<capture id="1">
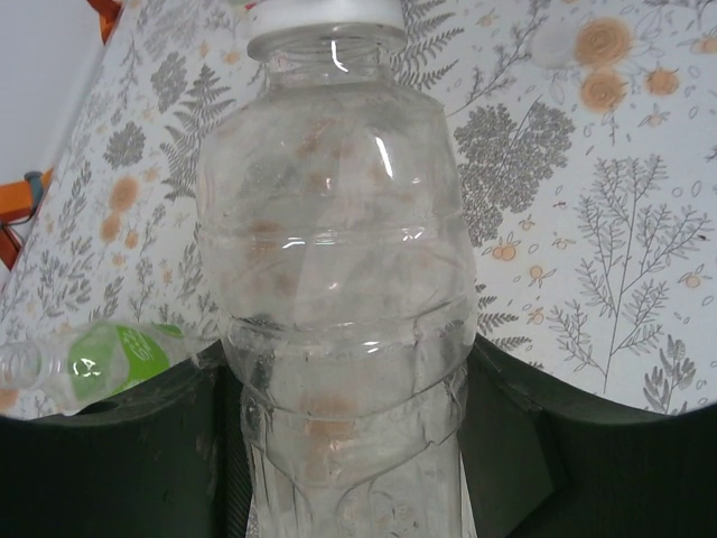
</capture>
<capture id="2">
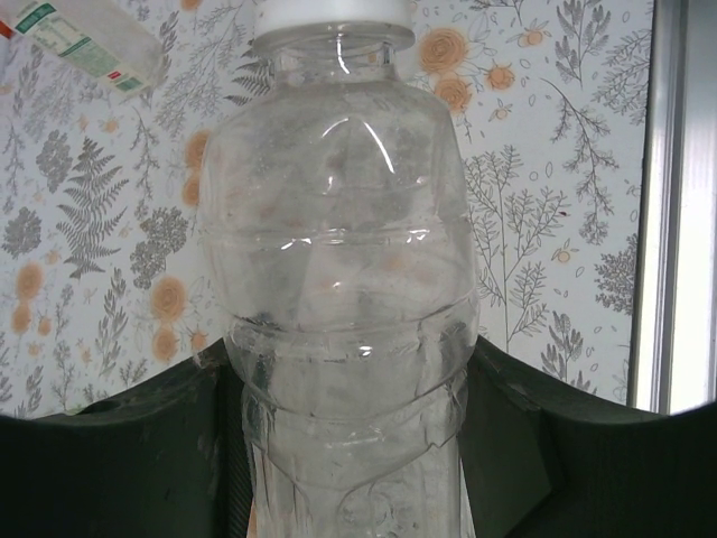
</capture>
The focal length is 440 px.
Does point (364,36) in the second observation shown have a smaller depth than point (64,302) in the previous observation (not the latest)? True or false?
True.
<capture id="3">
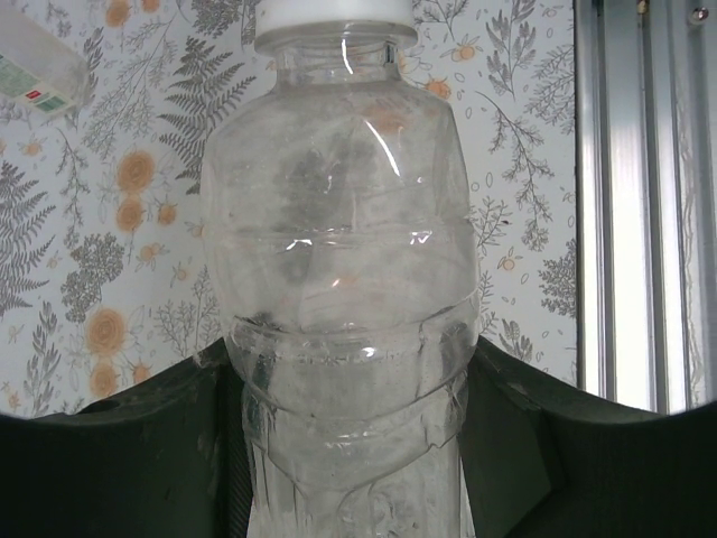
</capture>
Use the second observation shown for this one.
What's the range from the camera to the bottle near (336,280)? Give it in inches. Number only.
2.9
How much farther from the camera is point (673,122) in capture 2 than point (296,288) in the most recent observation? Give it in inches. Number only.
8.6
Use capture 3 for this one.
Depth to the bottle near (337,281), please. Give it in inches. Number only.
3.0
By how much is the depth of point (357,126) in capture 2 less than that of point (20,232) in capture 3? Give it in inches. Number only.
13.7
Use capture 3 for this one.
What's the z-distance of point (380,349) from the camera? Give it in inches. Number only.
3.0
